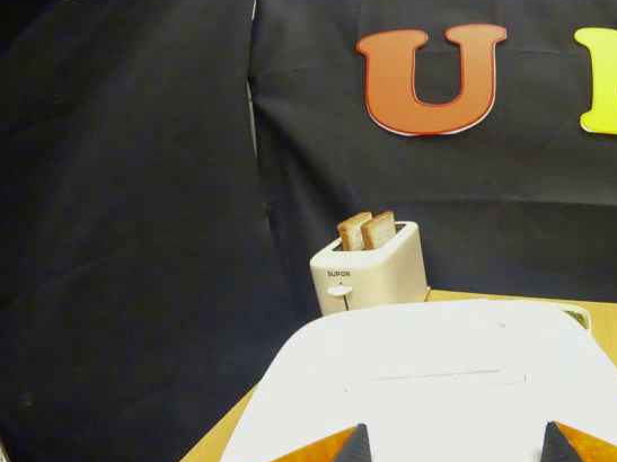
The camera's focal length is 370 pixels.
(1) Tell me the distance from the viewpoint to the spot at x=610, y=104. Use inches.
Solution: 18.6 inches.
(2) What is the distance between the camera and the spot at x=257, y=290, in inches?
Solution: 33.8 inches.
(3) Please determine how far apart the spot at x=431, y=360 and the spot at x=610, y=104 are. Use inches.
Solution: 26.0 inches.
(4) What depth does the camera see the spot at x=369, y=97 at, in inches?
Solution: 28.9 inches.
(5) Which object, the spot at x=431, y=360 or the spot at x=190, y=338, has more distance to the camera?
Solution: The spot at x=190, y=338.
(6) The spot at x=200, y=192 is how far from the camera, in inches?
Solution: 30.2 inches.
(7) From where this photo was taken, how far away is the spot at x=351, y=45, in inches?
Solution: 28.9 inches.
(8) distance the spot at x=257, y=290 and the spot at x=200, y=192
Use inches.
Solution: 11.5 inches.
